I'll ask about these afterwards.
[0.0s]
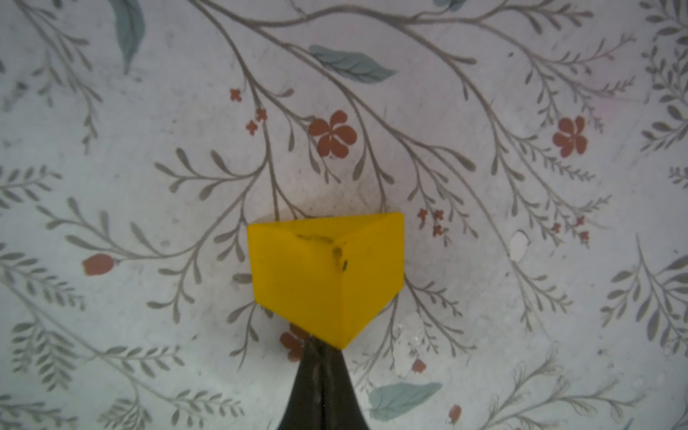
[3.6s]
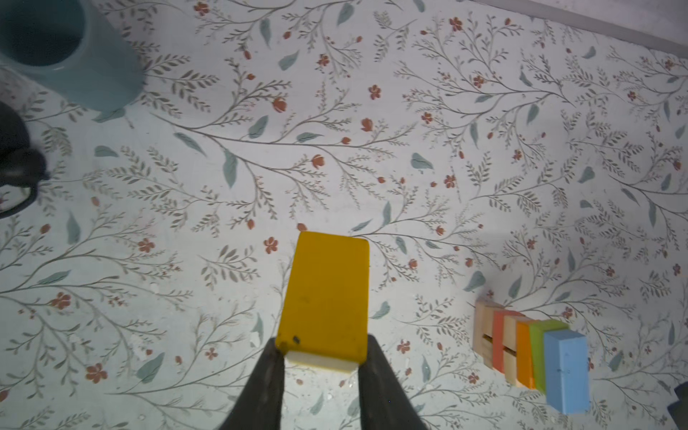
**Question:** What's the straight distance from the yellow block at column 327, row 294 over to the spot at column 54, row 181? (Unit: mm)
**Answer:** Somewhere around 318 millimeters.

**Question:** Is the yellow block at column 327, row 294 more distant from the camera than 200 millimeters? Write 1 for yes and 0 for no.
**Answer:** 0

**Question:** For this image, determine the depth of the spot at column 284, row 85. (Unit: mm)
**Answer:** Approximately 280 millimeters.

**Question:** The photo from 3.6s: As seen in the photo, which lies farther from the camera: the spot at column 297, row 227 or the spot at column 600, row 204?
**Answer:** The spot at column 600, row 204 is further.

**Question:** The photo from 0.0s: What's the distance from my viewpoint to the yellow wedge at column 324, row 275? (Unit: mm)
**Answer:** Looks like 65 millimeters.

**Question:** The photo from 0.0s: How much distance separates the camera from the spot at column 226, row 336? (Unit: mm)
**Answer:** I'd estimate 95 millimeters.

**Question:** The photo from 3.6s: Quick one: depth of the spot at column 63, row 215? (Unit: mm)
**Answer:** Roughly 243 millimeters from the viewpoint.

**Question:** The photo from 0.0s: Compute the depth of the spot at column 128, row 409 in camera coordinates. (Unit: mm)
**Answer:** 97 millimeters or so.

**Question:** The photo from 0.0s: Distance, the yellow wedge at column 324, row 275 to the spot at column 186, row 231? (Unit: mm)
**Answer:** Roughly 54 millimeters in a straight line.

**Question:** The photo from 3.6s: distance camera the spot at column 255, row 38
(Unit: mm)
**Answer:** 277 millimeters.

